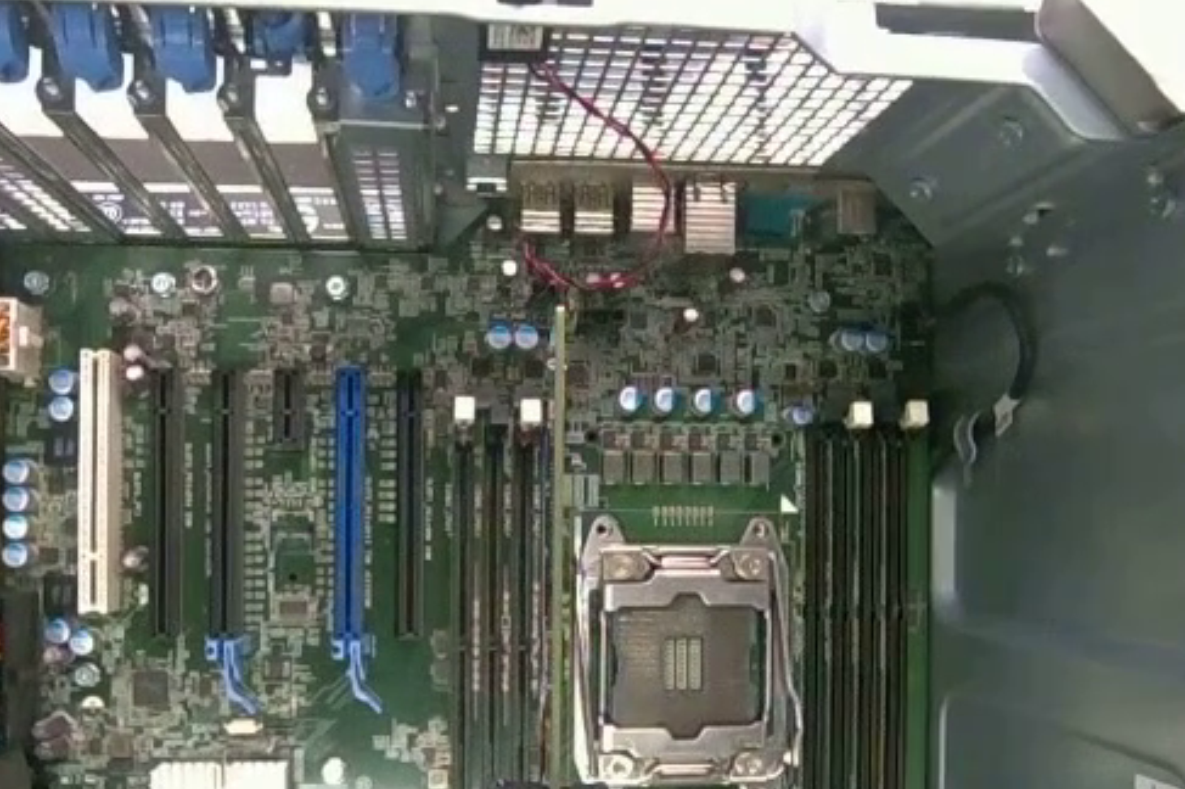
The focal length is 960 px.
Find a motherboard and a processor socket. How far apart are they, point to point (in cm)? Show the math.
Motherboard: at (388, 536), depth: about 33.0 cm
Processor socket: at (687, 697), depth: about 33.6 cm
Difference across the image: about 11.8 cm
Depth difference = 33.6 - 33.0 = 0.6 cm
Distance = sqrt(difference across the image^2 + depth difference^2) = sqrt(11.8^2 + 0.6^2) = 11.8 cm
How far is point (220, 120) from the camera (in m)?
0.23
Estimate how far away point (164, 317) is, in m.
0.33
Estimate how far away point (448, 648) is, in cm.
33.1
